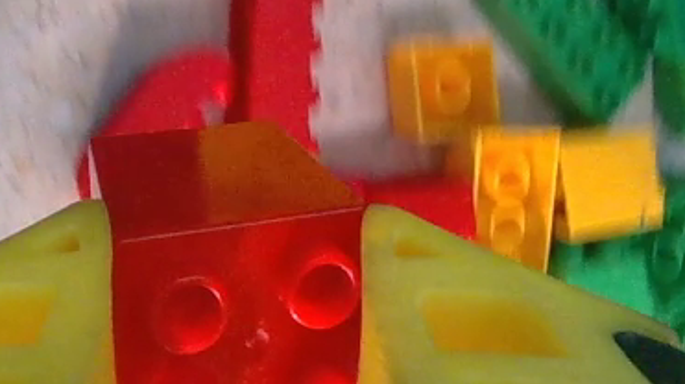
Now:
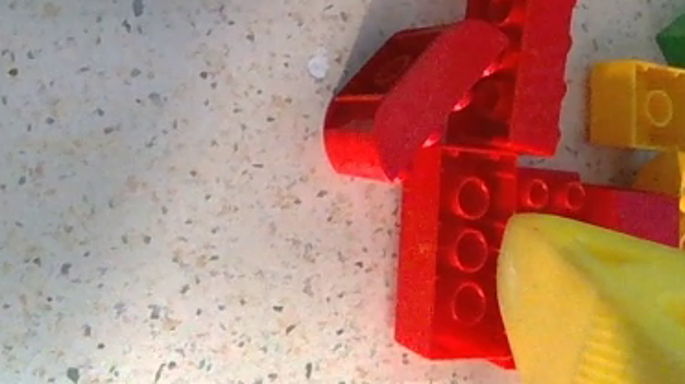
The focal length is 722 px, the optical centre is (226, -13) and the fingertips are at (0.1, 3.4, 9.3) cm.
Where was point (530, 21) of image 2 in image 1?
[261, 32]
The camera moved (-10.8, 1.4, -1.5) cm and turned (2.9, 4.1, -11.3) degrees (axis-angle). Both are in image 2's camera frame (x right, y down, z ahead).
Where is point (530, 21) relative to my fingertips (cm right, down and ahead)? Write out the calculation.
Same point in image 1: (261, 32)
Lens distortion: small
Without the rotation = (261, 32) rotated by (-2.9, -4.1, 11.3) degrees = (197, 70)
Disparity in x = 197 - 530 = -333 px
Pixels from centre = 197 - 226 = -29 px
Depth = (focal length · move right - pixels from centre · move ahead) / disparity = (722 · (-10.8) - (-29) · (-1.5)) / (-333) = (-7797.6 - 43.5) / (-333) = -7841.1 / (-333) = 23.5 cm
Right of the camera = (x - centre x) · depth / focal length = (530 - 226) · 23.5 / 722 = 9.9 cm
Down from the camera = (y - centre y) · depth / focal length = (21 - (-13)) · 23.5 / 722 = 1.1 cm
Offset = (right, down, depth) - fingertips = (9.9, 1.1, 23.5) - (0.1, 3.4, 9.3) = (9.8, -2.3, 14.2) cm
Between the fingers? no
